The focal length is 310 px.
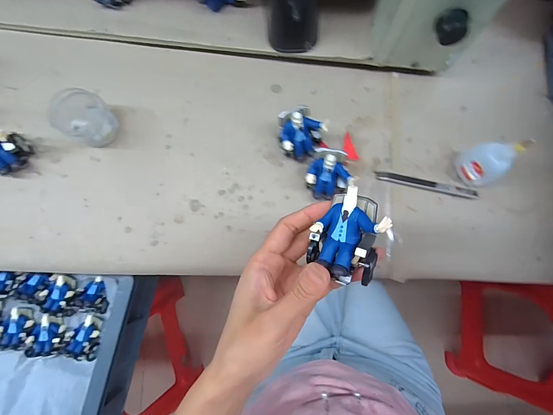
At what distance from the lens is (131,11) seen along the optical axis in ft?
1.336

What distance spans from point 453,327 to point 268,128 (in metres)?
0.950

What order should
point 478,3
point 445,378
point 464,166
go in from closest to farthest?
point 478,3 < point 464,166 < point 445,378

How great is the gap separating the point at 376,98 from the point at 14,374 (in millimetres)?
681

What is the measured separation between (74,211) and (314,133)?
290 mm

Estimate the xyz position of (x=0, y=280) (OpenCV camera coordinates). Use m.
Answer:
(-0.443, 0.118, 0.546)

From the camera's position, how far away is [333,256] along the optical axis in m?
0.215

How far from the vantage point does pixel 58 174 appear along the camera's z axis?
38.7 cm

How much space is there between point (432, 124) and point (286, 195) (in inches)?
8.19

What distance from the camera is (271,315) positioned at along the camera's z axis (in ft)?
0.667

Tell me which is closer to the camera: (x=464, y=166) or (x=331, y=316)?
(x=464, y=166)

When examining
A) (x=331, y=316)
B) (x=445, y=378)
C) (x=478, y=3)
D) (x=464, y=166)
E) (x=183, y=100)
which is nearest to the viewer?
(x=478, y=3)

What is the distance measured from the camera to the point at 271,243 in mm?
237

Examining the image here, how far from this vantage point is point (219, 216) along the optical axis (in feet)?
1.228

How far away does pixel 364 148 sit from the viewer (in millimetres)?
382

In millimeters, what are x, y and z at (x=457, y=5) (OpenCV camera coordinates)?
(177, -197, 291)

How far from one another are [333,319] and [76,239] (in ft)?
1.217

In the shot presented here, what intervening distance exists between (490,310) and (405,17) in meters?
1.171

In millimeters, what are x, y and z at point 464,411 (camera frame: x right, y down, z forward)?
(754, 814, 1193)

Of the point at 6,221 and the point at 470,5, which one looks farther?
the point at 6,221

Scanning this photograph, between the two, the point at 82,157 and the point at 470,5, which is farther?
the point at 82,157

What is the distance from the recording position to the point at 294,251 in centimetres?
25.1

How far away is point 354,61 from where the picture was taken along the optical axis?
377 mm
